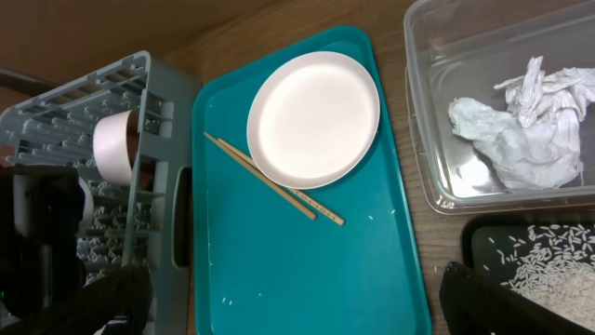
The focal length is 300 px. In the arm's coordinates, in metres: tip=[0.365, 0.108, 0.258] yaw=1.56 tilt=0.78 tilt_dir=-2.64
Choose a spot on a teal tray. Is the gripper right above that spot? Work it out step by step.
Teal tray: at (300, 275)
Going straight down, the gripper lands at: (402, 249)
Gap right in the picture ≈ -0.122 m
Gap up in the picture ≈ -0.034 m
Picture right, in the arm's axes = (cos(yaw), sin(yaw)) = (cos(1.56), sin(1.56)) = (0.011, 1.000)
Picture up, in the arm's axes = (-sin(yaw), cos(yaw)) = (-1.000, 0.011)
Move = gap right × picture right + gap up × picture up = -0.122 × (0.011, 1.000) + (-0.034) × (-1.000, 0.011) = (0.033, -0.122) m
Target = tip + move = (0.365, 0.108) + (0.033, -0.122) = (0.398, -0.014) m
Distance to move = √(0.033² + (-0.122)²) = 0.126 m
Lined up (within 0.02 m)? 0.126 ≥ 0.02, so no
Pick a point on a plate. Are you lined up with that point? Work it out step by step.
Plate: at (314, 110)
Going straight down, the gripper lands at: (402, 249)
Gap right in the picture ≈ -0.101 m
Gap up in the picture ≈ 0.180 m
Picture right, in the arm's axes = (cos(yaw), sin(yaw)) = (cos(1.56), sin(1.56)) = (0.011, 1.000)
Picture up, in the arm's axes = (-sin(yaw), cos(yaw)) = (-1.000, 0.011)
Move = gap right × picture right + gap up × picture up = -0.101 × (0.011, 1.000) + 0.180 × (-1.000, 0.011) = (-0.181, -0.099) m
Target = tip + move = (0.365, 0.108) + (-0.181, -0.099) = (0.184, 0.009) m
Distance to move = √((-0.181)² + (-0.099)²) = 0.206 m
Lined up (within 0.02 m)? 0.206 ≥ 0.02, so no
